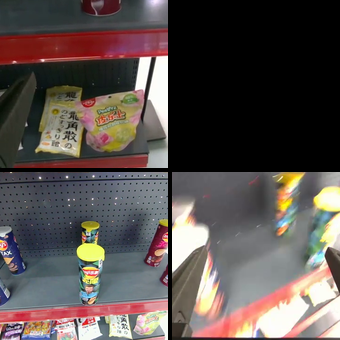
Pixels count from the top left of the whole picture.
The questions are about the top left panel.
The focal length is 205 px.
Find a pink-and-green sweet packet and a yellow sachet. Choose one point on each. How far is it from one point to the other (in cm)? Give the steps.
Pink-and-green sweet packet: pixel (113, 123), depth ≈ 55.8 cm
Yellow sachet: pixel (62, 123), depth ≈ 66.4 cm
Difference in the image plane ≈ 16.0 cm
Depth difference = 66.4 - 55.8 = 10.6 cm
Distance = √(difference in the image plane² + depth difference²) = √(16.0² + 10.6²) = 19.2 cm
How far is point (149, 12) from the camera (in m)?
0.335
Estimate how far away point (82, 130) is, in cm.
65.4
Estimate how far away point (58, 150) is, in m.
0.603
